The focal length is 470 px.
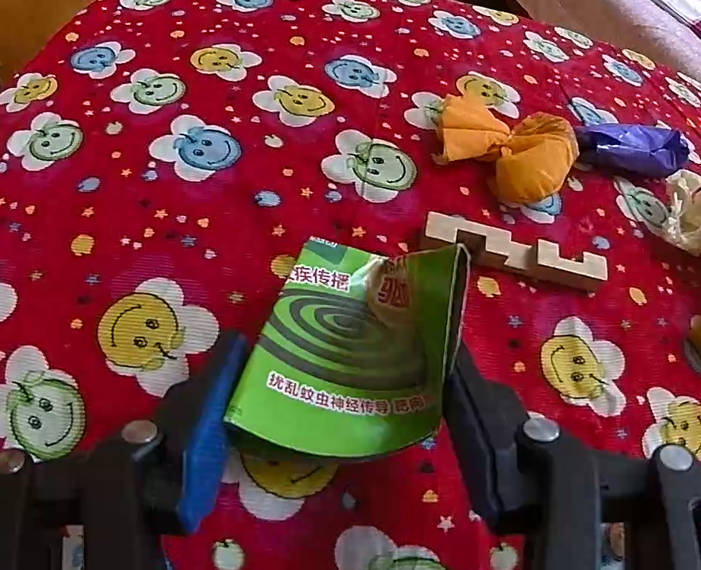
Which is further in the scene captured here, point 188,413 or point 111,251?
point 111,251

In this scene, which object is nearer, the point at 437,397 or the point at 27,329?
the point at 437,397

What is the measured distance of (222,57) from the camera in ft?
0.76

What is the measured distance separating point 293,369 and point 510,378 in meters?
0.08

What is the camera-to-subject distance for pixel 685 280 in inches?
7.17

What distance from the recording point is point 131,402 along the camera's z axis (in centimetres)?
12.5

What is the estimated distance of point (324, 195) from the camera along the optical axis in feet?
0.59

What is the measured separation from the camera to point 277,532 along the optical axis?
0.11m

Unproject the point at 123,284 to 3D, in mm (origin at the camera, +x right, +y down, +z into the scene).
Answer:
(-76, 1, 146)

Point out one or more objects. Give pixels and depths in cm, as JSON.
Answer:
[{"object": "green mosquito-coil packet", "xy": [352, 350], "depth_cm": 11.1}, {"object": "red flowered desk", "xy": [168, 205], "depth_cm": 16.6}]

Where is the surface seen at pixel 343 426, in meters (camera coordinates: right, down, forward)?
(-0.001, 0.031, 0.099)

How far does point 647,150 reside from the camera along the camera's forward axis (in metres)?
0.20

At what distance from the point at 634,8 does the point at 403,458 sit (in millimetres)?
1238

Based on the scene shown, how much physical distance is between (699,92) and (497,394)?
0.42m

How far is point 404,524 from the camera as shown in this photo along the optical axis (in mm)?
116

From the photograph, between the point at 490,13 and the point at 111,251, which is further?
the point at 490,13

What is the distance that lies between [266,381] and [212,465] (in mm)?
23

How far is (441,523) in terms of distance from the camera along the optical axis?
0.383ft
